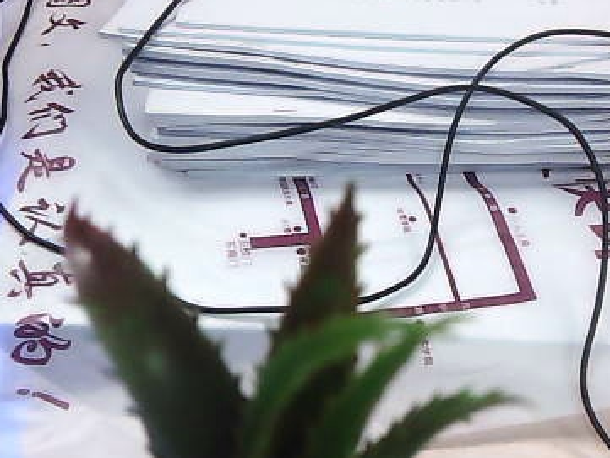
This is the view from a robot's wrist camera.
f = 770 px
which is nearer, point (61, 63) or point (595, 264)

Going with point (595, 264).

How far does point (120, 147) lie from the point of view of this shot? (in metres)

Approximately 0.399 m.

Looking at this photo, what's the depth of point (228, 218)? (in metres)

About 0.363 m.

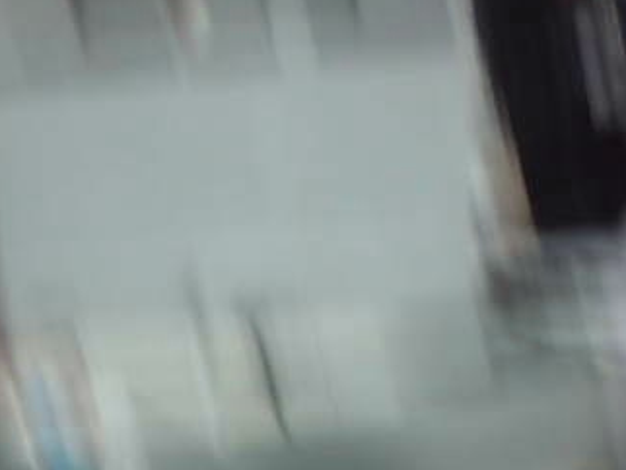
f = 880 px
which is nearer, point (347, 319) or point (271, 461)

Going with point (271, 461).

How far does point (450, 404) lie from the point of view of this shot? (in metres)

Approximately 0.877 m.

Looking at this photo, what's the depth of point (232, 101)? (in metres)

About 0.932 m.

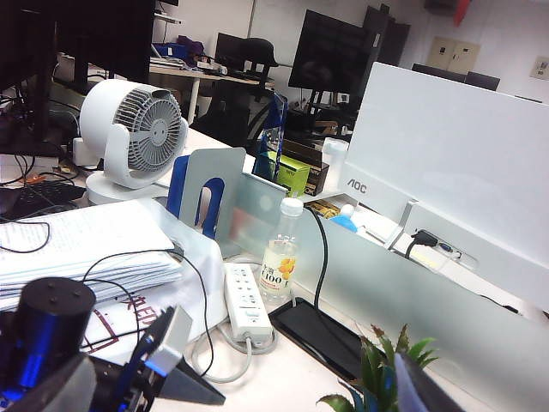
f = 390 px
which is nearer, point (75, 48) or point (232, 230)

Going with point (232, 230).

How far does point (16, 396) lie from the point of view of this shot? (in metres)

Approximately 0.343 m.

Looking at this photo, what's the depth of point (461, 299)? (in metres)

About 0.629 m.

